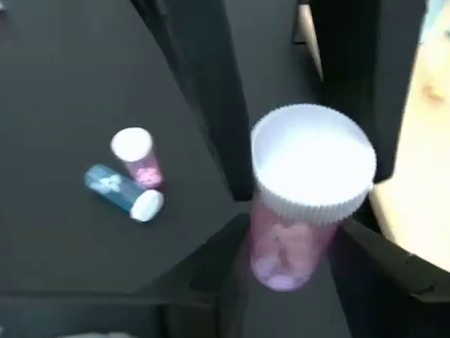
delta to the white ribbed cap at (314, 160) (gripper frame) (centimeters; positive means right and down and forward) = [+0.1, -3.4, -3.4]
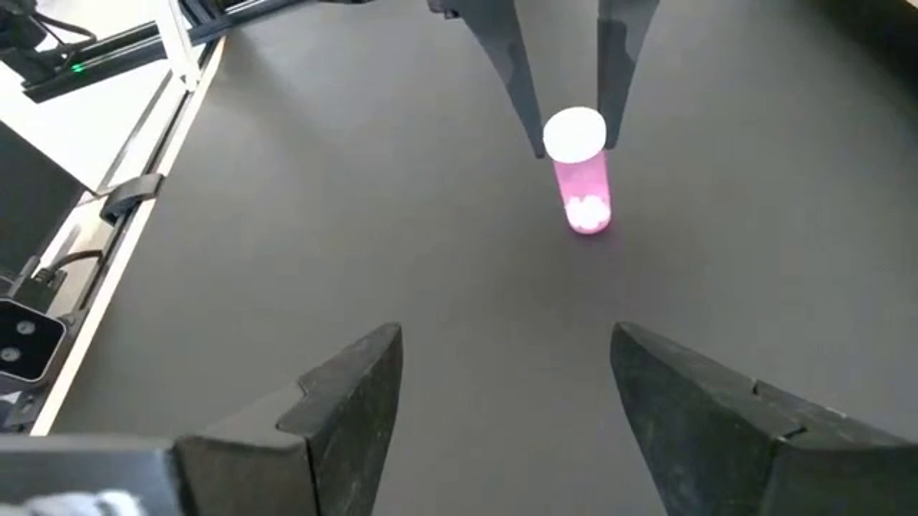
delta to the pink bottle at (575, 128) (gripper frame) (centimeters; use signs: + is right and down and forward) = [+3.9, -3.9, +11.2]
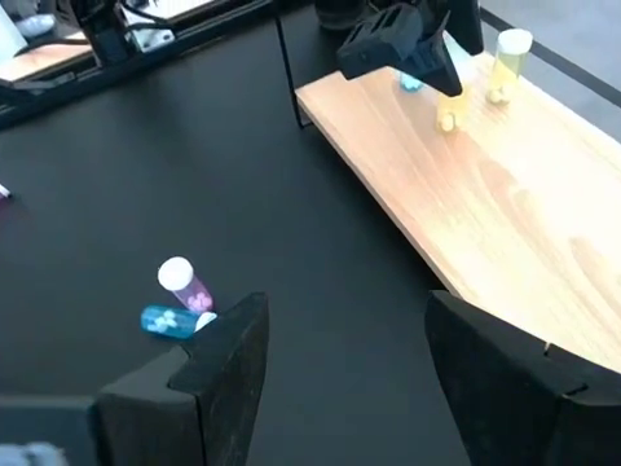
delta to the yellow bottle at (515, 40) (gripper frame) (centimeters; use signs: + is right and down and forward) = [+16.7, -8.6, +29.3]
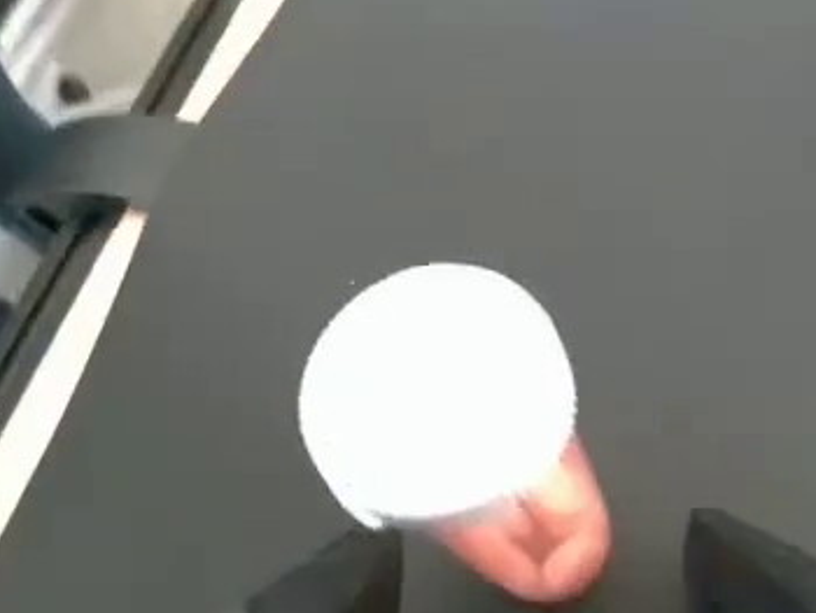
delta to the white cap (gripper frame) (centimeters; count right and down and forward as positive) = [-1.4, -3.0, -1.9]
